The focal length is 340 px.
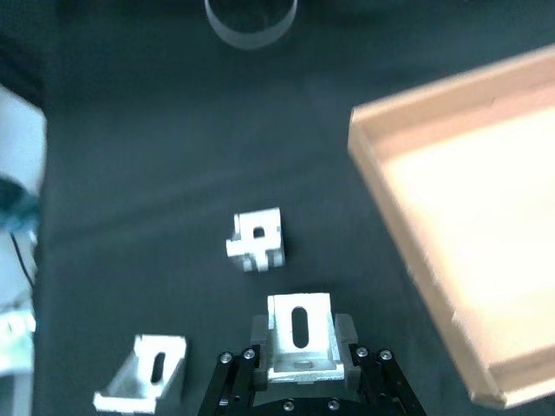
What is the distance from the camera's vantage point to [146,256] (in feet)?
0.865

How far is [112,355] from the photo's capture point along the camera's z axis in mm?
236

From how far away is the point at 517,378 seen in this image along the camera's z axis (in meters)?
0.192

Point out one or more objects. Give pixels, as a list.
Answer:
- angle iron [299,322]

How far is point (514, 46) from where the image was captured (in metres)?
0.314

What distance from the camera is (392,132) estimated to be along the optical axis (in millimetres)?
280

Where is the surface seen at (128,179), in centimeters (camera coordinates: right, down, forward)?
(-12.8, -2.5, 29.5)

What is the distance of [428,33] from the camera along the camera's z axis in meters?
0.332

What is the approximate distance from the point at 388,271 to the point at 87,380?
22.1 cm

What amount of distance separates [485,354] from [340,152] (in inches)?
6.86

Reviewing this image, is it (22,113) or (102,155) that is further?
(22,113)

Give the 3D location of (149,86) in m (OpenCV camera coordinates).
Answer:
(-0.127, -0.123, 0.339)

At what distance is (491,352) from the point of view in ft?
0.696

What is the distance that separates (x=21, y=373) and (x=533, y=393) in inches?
24.73

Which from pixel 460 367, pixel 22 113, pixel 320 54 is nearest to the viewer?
pixel 460 367

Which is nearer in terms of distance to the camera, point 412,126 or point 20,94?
point 412,126

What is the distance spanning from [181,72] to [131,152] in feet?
0.327

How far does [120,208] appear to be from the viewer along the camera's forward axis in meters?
0.285
